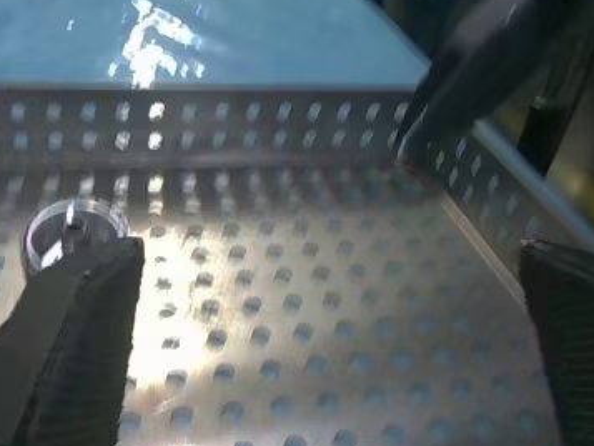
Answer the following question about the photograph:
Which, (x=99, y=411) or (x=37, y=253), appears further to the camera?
(x=37, y=253)

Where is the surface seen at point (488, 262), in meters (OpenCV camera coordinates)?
(0.074, 0.015, 0.261)

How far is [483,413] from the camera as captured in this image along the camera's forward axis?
198 millimetres

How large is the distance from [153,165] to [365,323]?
122mm

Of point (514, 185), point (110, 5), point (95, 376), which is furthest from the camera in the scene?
point (110, 5)

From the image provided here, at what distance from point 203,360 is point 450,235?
0.395 ft

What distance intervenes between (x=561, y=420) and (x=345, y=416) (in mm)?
106

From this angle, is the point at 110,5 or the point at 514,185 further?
the point at 110,5

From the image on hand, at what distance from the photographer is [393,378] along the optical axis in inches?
8.09

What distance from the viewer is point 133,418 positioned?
183 millimetres

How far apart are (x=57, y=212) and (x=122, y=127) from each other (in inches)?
3.54

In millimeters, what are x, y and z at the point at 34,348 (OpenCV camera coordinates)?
(-28, 13, 68)

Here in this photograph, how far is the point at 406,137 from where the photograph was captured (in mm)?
178

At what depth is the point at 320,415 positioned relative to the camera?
191mm

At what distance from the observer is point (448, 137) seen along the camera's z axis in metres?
0.176

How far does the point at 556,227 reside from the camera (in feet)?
0.820

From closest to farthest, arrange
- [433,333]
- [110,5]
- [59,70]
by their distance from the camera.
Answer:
[433,333]
[59,70]
[110,5]

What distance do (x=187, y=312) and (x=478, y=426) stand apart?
3.83 inches

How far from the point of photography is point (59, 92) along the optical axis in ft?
0.928

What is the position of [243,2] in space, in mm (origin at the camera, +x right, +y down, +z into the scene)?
(-42, -172, 502)

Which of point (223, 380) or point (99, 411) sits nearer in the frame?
point (99, 411)

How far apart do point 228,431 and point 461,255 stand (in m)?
0.124

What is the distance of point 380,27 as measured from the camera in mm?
489
